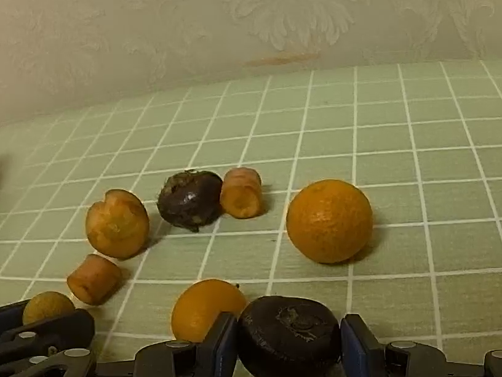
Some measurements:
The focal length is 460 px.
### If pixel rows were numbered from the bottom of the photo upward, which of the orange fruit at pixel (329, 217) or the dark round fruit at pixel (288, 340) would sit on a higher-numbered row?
the orange fruit

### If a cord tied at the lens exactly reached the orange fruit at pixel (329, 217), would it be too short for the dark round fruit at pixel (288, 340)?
no

